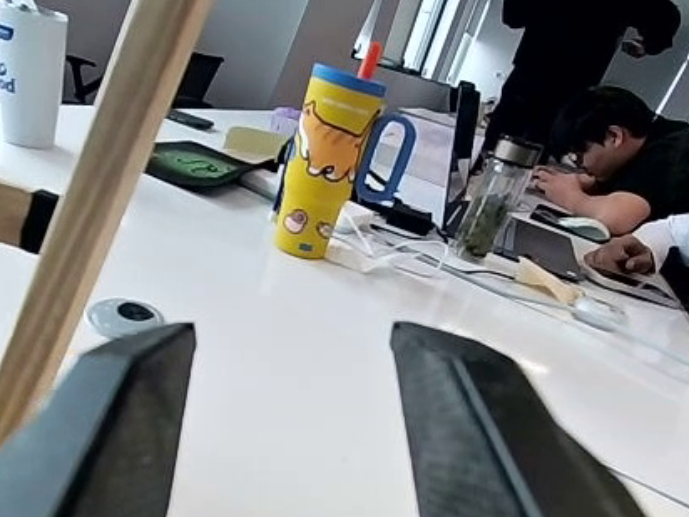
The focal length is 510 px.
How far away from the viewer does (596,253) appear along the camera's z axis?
1.014 meters

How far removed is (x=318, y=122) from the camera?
0.561 meters

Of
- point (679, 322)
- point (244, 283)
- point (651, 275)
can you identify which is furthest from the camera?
point (651, 275)

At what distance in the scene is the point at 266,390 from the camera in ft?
1.140

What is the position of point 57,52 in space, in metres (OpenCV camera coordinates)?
(-0.371, -0.265, 0.654)

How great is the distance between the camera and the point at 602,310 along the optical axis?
719mm

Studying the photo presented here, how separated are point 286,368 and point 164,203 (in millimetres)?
352

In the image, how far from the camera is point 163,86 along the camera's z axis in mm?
183

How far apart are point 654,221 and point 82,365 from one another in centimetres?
135.7

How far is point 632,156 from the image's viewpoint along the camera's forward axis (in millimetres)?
1511

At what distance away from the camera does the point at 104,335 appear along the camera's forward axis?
0.341m

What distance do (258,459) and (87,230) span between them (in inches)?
6.60

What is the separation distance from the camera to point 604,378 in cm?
56.6

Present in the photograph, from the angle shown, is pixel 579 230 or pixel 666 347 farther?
pixel 579 230

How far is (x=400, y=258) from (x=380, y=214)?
0.638 feet

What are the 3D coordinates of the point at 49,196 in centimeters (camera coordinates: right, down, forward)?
(-11.5, -2.5, 19.0)

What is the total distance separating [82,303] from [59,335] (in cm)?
1.6

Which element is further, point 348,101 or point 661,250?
point 661,250

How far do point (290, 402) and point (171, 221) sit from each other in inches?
12.99

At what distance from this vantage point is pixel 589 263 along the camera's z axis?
3.328ft

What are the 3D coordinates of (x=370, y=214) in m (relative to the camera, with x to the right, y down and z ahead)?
(0.039, -0.068, 0.840)

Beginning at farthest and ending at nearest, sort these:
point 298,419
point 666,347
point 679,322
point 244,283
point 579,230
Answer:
point 579,230 > point 679,322 > point 666,347 > point 244,283 > point 298,419
